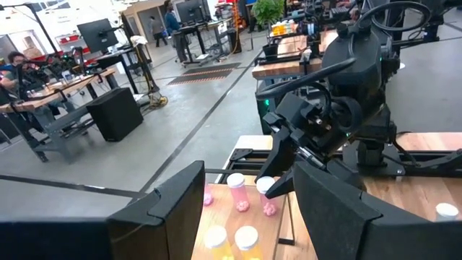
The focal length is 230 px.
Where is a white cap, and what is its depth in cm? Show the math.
Position in the image: (265, 181)
Edge pixels: (258, 190), (270, 177)
Size in the image = √((270 - 258)² + (190 - 177)²) = 18 px
Real size ≈ 2.6 cm
Depth = focal length × real size / size in the image = 230 × 2.6 / 18 = 33.2 cm
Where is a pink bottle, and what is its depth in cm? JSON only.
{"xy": [236, 180], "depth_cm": 35.1}
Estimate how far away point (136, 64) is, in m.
3.914
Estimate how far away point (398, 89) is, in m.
2.666
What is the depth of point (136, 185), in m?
2.135
